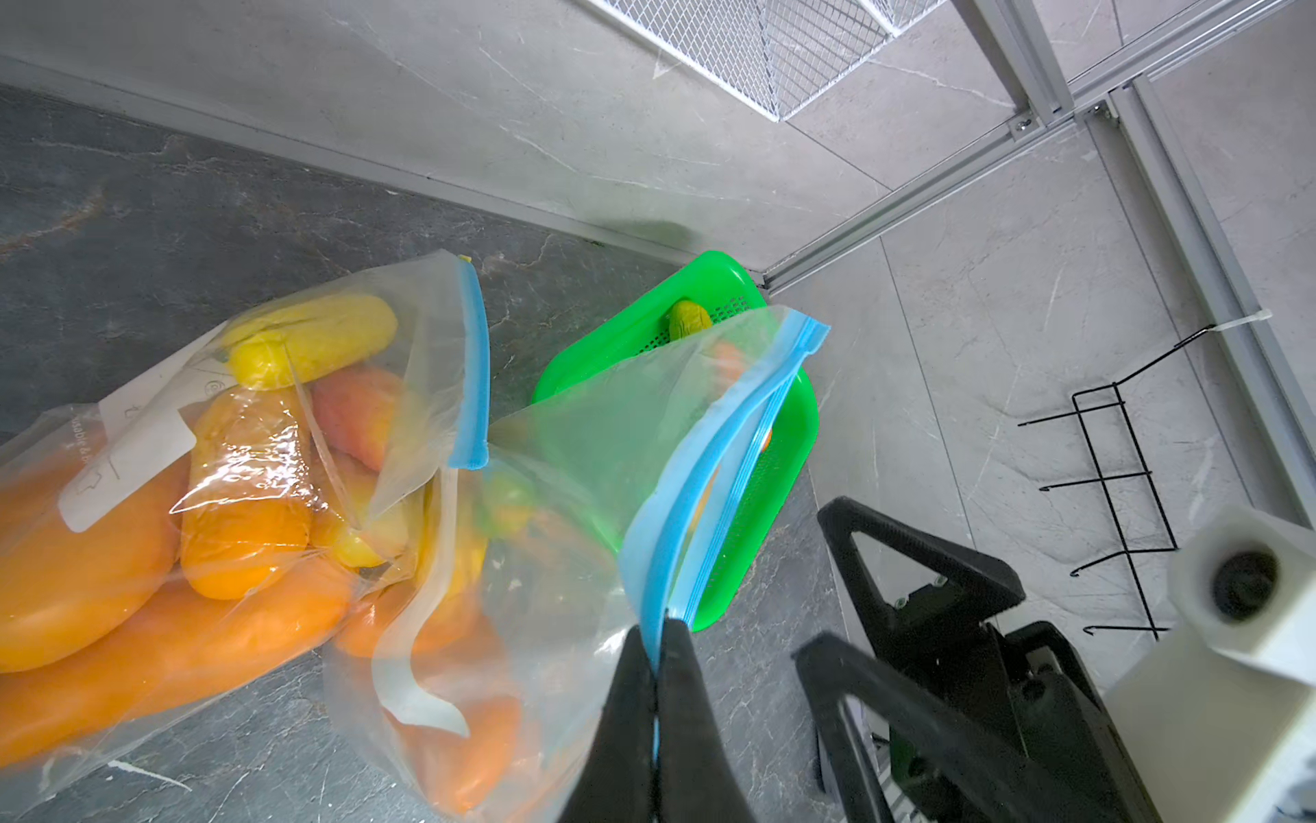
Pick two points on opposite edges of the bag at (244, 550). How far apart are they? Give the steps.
True size ~ 15.7 cm
Endpoints: (145, 374), (302, 653)
Apparent size = sqrt((302 - 145)**2 + (653 - 374)**2) = 320 px
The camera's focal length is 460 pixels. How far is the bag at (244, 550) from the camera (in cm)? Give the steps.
Distance = focal length * true size / apparent size = 460 * 15.7 / 320 = 22.6 cm
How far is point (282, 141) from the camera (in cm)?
39.0
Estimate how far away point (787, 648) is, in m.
0.600
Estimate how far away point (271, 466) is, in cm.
23.0
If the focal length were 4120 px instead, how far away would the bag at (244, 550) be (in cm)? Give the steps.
Distance = focal length * true size / apparent size = 4120 * 15.7 / 320 = 202.1 cm
